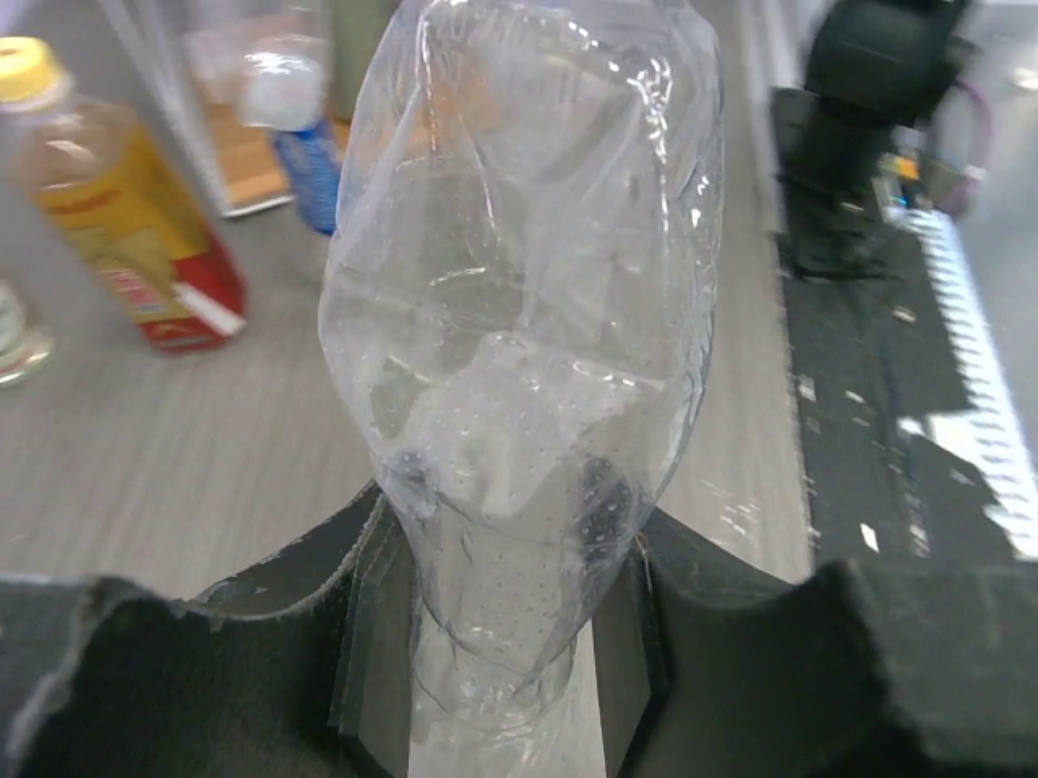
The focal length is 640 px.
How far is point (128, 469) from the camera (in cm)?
37.1
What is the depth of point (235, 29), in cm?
53.1
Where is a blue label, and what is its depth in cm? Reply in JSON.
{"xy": [308, 154], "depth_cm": 33.3}
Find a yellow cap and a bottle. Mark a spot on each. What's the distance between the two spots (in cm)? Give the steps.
Yellow cap: at (30, 68), depth ≈ 27.0 cm
Bottle: at (85, 161), depth ≈ 29.4 cm
Offset in the image plane ≈ 3.1 cm
Depth offset = 29.4 - 27.0 = 2.4 cm
Total distance = √(offset in the image plane² + depth offset²) = √(3.1² + 2.4²) = 3.9 cm
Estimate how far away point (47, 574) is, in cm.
34.0
